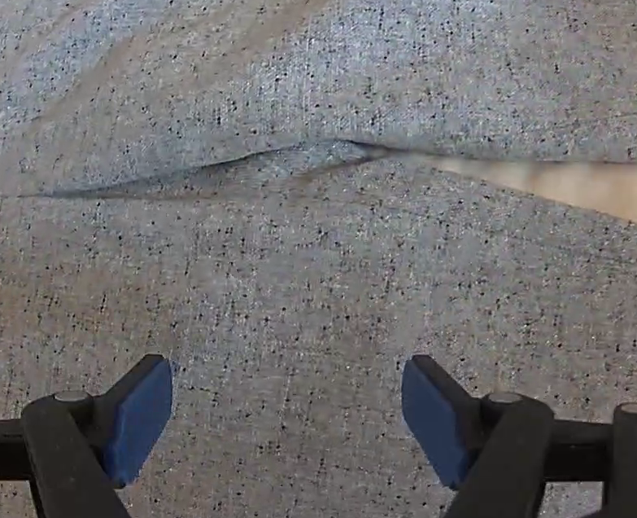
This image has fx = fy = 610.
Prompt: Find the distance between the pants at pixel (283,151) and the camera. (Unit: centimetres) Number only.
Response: 24.5

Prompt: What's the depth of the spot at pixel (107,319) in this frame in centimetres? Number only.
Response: 23.6

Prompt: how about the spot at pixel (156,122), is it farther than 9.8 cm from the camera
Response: Yes.

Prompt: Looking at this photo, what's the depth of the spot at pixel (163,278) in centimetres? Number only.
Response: 23.6

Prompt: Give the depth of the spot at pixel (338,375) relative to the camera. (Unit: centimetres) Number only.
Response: 21.8

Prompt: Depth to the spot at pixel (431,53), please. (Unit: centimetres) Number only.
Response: 24.1

